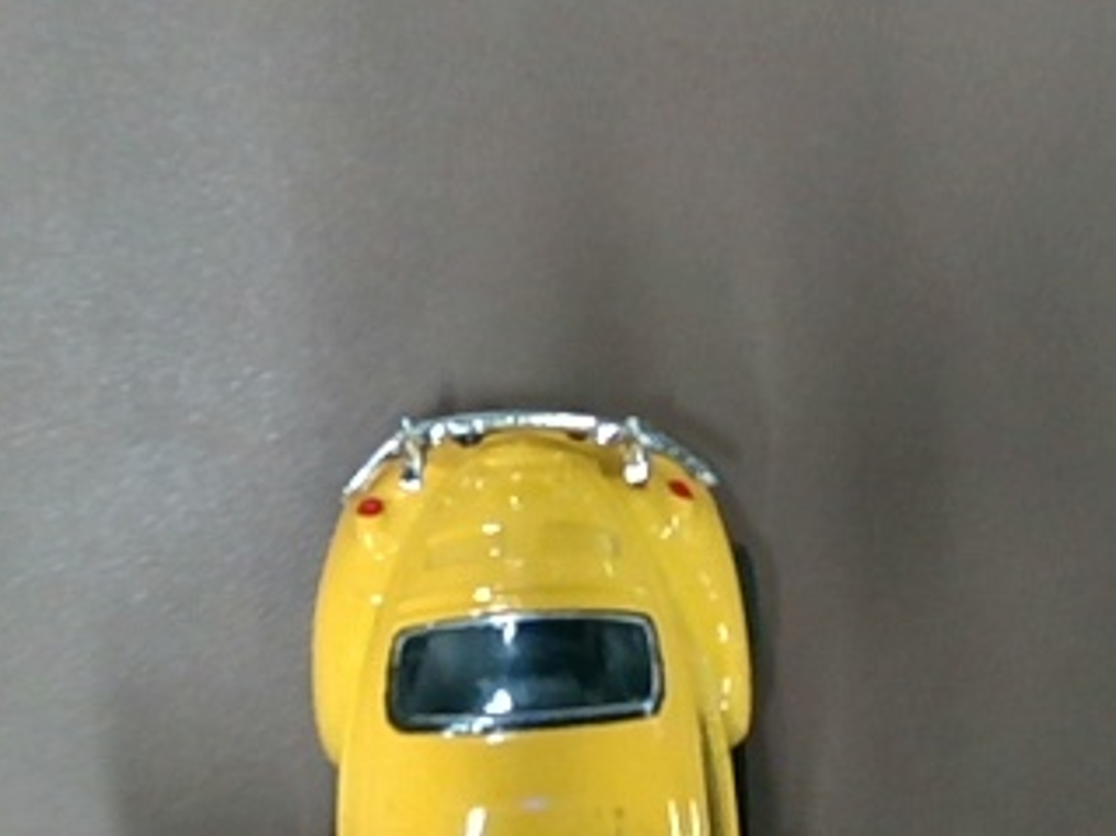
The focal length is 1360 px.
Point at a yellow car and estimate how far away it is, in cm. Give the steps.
Location: (533, 694)
Edge pixels: (337, 825), (736, 825)
Size in pixels = 736 - 337 = 399 px
Actual size ≈ 3.9 cm
Depth = focal length × actual size / size in pixels = 1360 × 3.9 / 399 = 13.3 cm
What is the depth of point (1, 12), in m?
0.15
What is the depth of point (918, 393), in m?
0.16
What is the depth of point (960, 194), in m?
0.16
